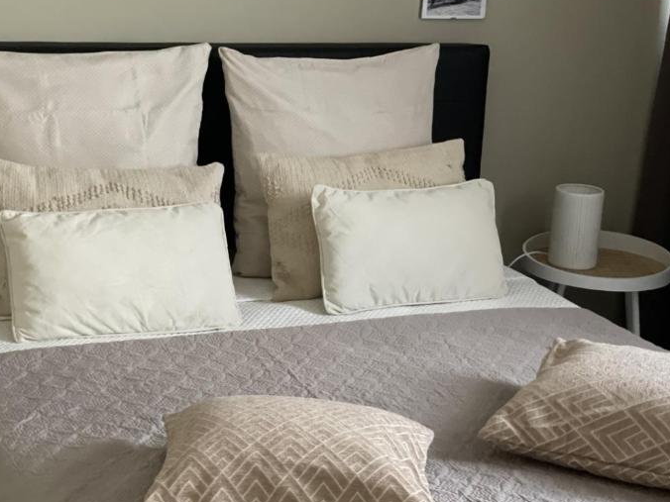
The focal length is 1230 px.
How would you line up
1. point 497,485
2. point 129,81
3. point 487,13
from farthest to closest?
point 487,13, point 129,81, point 497,485

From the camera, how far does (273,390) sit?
2.30m

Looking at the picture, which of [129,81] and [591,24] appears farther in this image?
[591,24]

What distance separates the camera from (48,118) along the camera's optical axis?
275 cm

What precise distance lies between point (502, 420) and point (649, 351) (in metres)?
0.41

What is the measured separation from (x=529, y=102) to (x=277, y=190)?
99 centimetres

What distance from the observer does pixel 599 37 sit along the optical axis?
3531mm

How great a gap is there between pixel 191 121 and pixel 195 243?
439 millimetres

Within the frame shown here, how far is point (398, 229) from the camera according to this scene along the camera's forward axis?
2781mm

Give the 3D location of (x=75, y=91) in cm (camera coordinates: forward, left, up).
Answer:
(279, 59, 36)

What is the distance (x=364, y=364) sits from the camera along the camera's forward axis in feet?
8.10

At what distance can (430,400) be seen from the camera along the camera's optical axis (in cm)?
231

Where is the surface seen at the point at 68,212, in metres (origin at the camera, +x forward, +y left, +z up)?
(2.59, 0.57, 0.08)

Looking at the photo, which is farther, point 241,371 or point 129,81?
point 129,81

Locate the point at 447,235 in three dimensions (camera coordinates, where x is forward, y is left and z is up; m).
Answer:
(2.84, -0.26, 0.04)

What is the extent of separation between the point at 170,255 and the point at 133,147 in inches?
15.1

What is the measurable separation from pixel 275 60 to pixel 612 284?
1047 millimetres

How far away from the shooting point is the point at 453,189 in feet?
9.56

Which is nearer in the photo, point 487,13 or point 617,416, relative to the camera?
point 617,416

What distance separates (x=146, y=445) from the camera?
2053 millimetres

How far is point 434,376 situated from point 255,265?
693mm

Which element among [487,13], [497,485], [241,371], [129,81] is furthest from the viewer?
[487,13]

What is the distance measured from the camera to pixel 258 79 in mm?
2955
